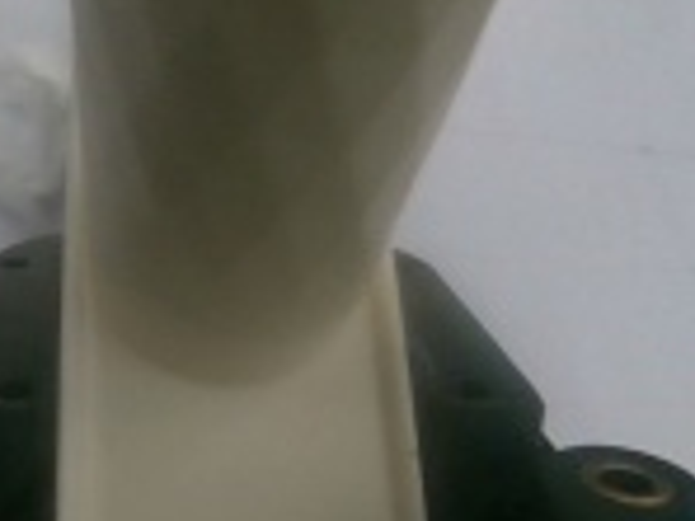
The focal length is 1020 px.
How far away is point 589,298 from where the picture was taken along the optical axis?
217 millimetres

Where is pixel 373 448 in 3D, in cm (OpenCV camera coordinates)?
(0.2, 1.5, 8.2)

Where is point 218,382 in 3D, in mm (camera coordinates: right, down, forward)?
(-11, 10, 83)

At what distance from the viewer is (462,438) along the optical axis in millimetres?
84

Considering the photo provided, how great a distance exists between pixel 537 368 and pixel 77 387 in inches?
5.22

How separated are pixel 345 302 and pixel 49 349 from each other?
0.083 ft

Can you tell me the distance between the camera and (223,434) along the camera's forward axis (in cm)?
8.0

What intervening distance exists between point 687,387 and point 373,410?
15.0 centimetres

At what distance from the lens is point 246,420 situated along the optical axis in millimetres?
81

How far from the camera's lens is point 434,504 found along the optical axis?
82 mm

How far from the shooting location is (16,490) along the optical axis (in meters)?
0.074

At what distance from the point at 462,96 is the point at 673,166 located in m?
0.057

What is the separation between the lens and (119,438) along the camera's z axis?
7.8 cm

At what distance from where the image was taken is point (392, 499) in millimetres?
79

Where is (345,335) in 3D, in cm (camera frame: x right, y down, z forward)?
(-0.1, 0.6, 8.9)

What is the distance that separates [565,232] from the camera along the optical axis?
8.76 inches
